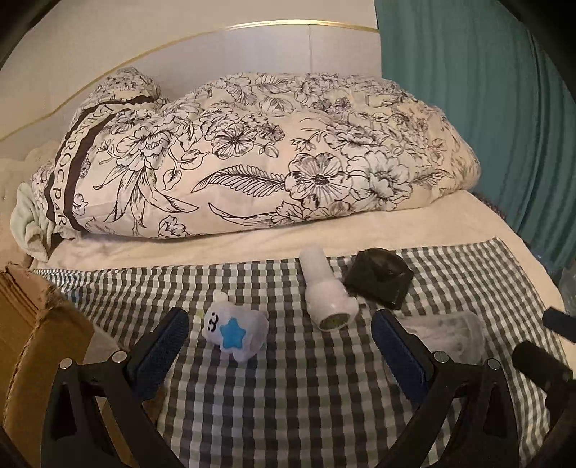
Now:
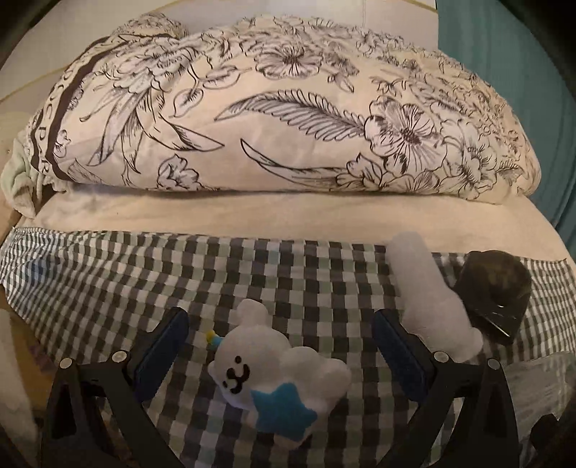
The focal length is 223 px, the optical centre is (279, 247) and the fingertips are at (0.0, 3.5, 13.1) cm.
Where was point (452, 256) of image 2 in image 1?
[355, 257]
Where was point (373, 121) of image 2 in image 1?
[291, 176]
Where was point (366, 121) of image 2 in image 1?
[286, 177]
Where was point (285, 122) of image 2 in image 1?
[234, 189]
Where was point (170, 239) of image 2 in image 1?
[173, 269]
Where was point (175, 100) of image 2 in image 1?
[163, 178]
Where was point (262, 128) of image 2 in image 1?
[220, 194]
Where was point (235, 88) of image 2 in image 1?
[201, 168]
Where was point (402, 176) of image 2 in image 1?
[317, 209]
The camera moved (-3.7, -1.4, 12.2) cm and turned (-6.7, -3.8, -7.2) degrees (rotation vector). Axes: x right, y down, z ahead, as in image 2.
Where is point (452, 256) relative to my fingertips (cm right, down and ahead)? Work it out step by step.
Same point in image 1: (355, 257)
Lens distortion: too large to triangulate
Estimated depth ≈ 15.4 cm
Right of the camera ≈ 15.5 cm
Down from the camera ≈ 0.9 cm
Offset = (right, down, depth) - fingertips = (15.5, 0.9, 15.4) - (0.0, 3.5, 13.1) = (15.5, -2.6, 2.3) cm
Between the fingers? no
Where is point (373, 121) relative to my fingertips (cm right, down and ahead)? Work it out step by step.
Same point in image 1: (291, 176)
Lens distortion: too large to triangulate
Estimated depth ≈ 17.3 cm
Right of the camera ≈ 8.9 cm
Down from the camera ≈ -11.9 cm
Offset = (right, down, depth) - fingertips = (8.9, -11.9, 17.3) - (0.0, 3.5, 13.1) = (8.9, -15.4, 4.2) cm
Between the fingers? no
